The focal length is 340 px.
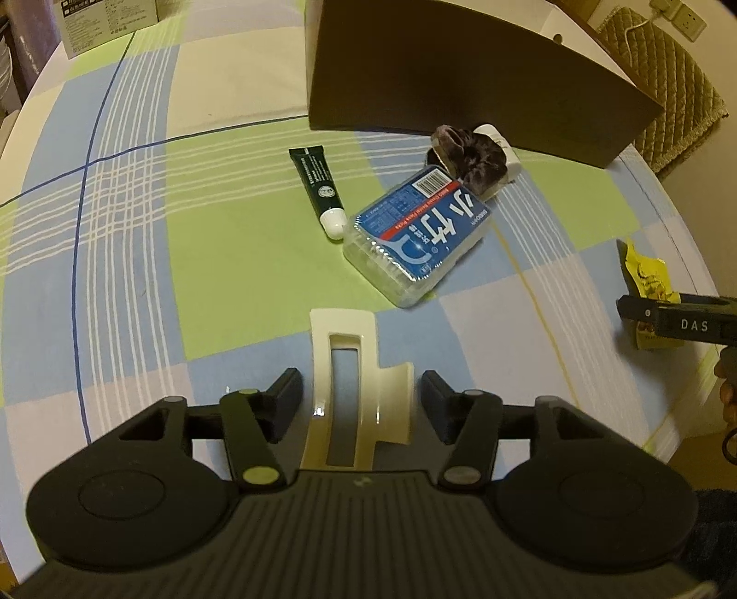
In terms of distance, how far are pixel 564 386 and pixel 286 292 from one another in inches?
7.38

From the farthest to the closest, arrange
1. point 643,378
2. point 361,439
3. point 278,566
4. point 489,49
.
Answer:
1. point 643,378
2. point 489,49
3. point 361,439
4. point 278,566

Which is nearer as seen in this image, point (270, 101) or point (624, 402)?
point (624, 402)

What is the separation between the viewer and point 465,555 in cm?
3.9

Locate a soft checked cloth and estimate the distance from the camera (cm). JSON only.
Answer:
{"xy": [221, 240], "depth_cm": 19.2}

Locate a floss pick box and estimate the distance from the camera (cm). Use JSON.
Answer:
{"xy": [414, 230], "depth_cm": 18.2}

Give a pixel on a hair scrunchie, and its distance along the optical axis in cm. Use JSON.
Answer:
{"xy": [469, 156], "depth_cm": 22.0}

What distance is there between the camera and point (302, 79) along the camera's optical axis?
264 millimetres

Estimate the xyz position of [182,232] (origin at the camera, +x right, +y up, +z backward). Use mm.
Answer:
(-111, 38, -189)

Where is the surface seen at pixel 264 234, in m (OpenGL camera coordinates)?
(-0.059, 0.036, -0.199)

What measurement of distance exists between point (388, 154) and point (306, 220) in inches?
3.53

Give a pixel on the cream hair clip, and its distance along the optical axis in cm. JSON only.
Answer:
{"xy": [354, 392], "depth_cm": 16.5}

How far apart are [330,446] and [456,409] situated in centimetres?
7.6

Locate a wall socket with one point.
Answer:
(686, 18)

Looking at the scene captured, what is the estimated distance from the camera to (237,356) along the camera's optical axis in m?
0.168

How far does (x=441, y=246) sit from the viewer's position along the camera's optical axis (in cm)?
18.1

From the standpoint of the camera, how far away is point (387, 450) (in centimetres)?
15.7

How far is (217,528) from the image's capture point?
4.4 cm

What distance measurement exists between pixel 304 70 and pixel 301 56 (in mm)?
30

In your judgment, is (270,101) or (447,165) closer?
(447,165)

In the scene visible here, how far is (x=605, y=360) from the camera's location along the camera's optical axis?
210mm

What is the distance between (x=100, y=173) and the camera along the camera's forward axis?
191 mm
